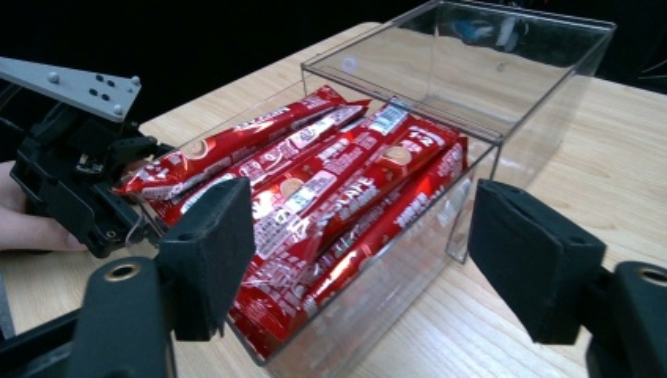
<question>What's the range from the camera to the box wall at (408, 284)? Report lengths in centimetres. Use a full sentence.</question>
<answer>From the lens, the box wall at (408, 284) is about 19.5 centimetres away.</answer>
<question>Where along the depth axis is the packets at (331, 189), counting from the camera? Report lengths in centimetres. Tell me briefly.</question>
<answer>The depth of the packets at (331, 189) is 16.6 centimetres.</answer>
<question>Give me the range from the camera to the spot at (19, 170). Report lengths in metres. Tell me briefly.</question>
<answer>The depth of the spot at (19, 170) is 0.221 metres.</answer>
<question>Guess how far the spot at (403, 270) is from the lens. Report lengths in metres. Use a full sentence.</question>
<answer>The camera sees the spot at (403, 270) at a depth of 0.177 metres.</answer>
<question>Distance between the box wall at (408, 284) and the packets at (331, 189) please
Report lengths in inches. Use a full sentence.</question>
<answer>The actual distance between the box wall at (408, 284) and the packets at (331, 189) is close to 3.0 inches.</answer>
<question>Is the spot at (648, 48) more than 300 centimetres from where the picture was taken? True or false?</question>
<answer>False</answer>
